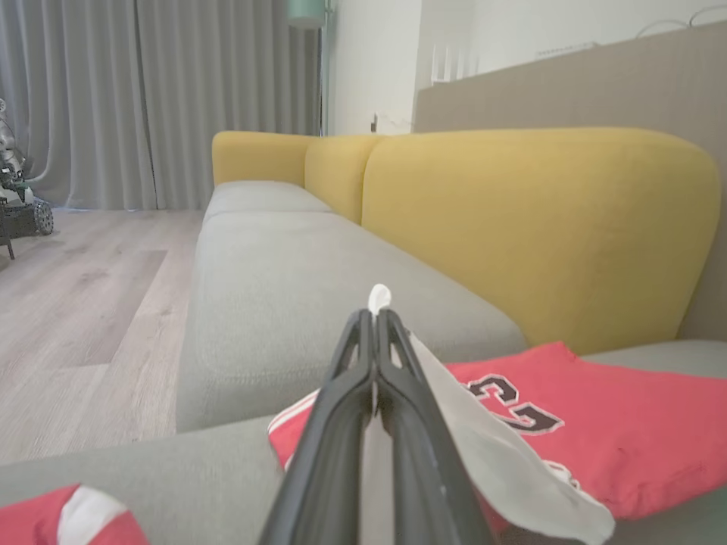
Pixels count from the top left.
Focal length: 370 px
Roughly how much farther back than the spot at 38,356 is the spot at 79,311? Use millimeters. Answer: 287 mm.
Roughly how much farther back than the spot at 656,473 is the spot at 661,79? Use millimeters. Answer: 500 mm.
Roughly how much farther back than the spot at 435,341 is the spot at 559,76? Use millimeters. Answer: 425 mm.
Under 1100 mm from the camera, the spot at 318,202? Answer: No.
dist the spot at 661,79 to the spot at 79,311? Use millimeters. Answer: 1809 mm.
